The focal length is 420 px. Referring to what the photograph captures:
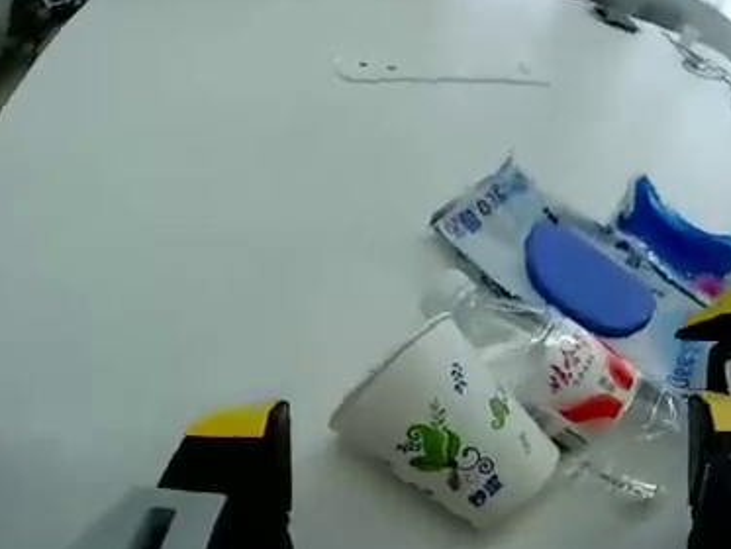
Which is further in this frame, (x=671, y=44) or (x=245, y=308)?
(x=671, y=44)

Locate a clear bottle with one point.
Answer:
[571,373]

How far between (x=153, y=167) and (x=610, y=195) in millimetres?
413

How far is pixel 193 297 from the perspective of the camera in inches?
9.46

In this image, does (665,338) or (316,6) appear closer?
(665,338)

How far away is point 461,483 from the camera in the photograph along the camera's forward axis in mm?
145

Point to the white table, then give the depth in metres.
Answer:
(183, 157), 0.311 metres

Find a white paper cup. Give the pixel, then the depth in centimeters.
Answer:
(447, 428), 14.9 centimeters

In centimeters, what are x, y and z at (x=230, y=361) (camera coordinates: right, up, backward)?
(-7.7, -4.8, -22.0)

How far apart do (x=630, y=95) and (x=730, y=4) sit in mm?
2136

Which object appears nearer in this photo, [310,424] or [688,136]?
[310,424]

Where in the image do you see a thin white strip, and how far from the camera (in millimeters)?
(441,71), 448 millimeters

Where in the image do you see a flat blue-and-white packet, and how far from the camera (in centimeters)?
(565, 259), 26.8 centimeters

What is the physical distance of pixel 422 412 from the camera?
0.151 meters

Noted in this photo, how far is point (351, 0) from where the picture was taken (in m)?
0.579

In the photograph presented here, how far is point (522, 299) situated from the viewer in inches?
9.54

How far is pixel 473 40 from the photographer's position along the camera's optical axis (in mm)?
533

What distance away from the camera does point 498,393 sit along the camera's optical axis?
0.530 feet

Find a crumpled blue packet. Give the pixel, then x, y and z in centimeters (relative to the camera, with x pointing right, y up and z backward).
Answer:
[673, 236], at (26.5, 2.8, -28.9)

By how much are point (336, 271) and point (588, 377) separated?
0.525 feet

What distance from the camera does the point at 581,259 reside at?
26.9 cm

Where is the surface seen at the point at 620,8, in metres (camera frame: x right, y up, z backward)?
(1.172, 1.305, -1.434)

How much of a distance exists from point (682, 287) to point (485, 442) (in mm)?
252
